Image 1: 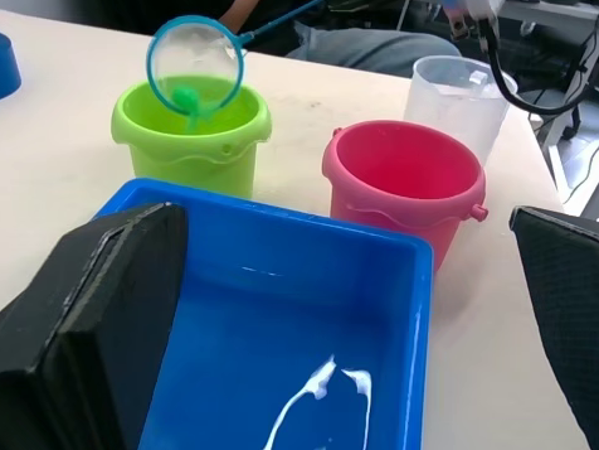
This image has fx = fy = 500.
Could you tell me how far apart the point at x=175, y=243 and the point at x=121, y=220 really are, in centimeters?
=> Roughly 1.4 cm in a straight line.
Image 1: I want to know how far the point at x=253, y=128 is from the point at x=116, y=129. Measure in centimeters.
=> ~9.9 cm
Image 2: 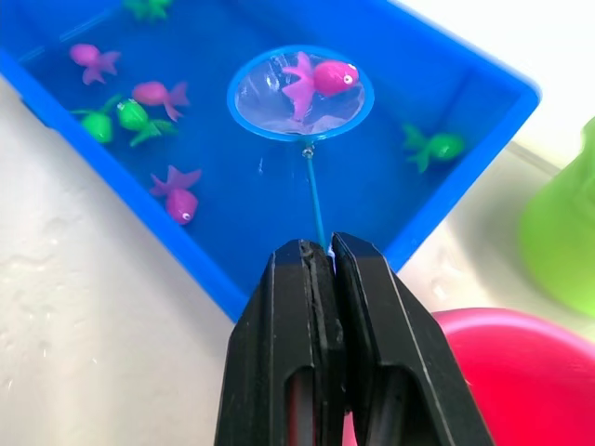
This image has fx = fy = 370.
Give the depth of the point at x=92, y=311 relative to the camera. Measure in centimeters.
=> Depth: 22.0 cm.
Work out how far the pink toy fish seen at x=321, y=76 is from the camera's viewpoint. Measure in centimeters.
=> That's 19.6 cm.
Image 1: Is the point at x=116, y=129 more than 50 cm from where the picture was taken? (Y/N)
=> N
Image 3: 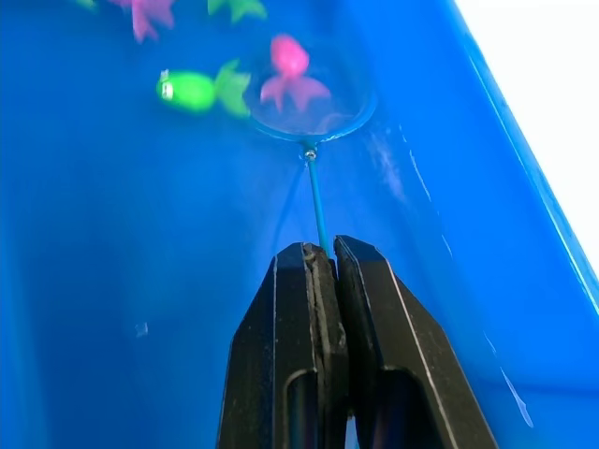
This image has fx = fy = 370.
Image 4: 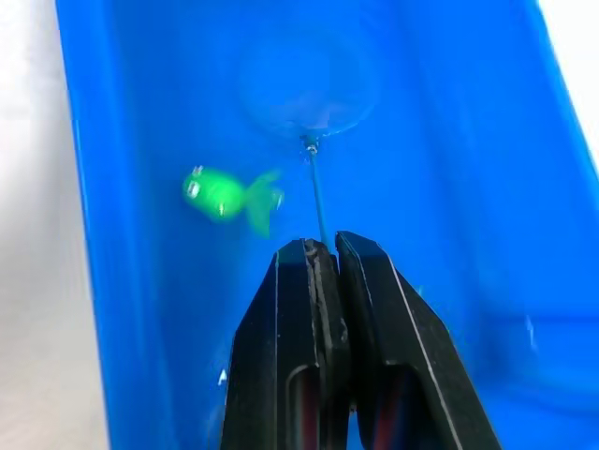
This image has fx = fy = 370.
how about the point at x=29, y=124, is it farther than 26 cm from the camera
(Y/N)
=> N
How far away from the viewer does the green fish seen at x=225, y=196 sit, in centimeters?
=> 13.8 cm or so.
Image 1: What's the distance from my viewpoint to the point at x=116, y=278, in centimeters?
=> Around 6.7 cm.
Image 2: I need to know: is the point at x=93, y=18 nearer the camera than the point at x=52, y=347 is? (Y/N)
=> N
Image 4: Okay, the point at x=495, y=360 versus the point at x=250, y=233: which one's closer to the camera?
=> The point at x=250, y=233 is closer to the camera.
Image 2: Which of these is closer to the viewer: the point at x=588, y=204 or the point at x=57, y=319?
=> That's the point at x=588, y=204.
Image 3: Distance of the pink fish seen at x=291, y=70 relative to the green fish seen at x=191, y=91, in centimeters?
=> It comes to 4.7 cm.
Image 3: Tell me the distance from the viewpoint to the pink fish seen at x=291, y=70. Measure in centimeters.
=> That's 17.1 cm.
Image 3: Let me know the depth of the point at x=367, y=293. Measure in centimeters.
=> Somewhere near 6.6 cm.
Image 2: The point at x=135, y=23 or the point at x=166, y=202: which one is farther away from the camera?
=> The point at x=135, y=23 is further.
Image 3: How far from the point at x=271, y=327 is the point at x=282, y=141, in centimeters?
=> I get 12.0 cm.
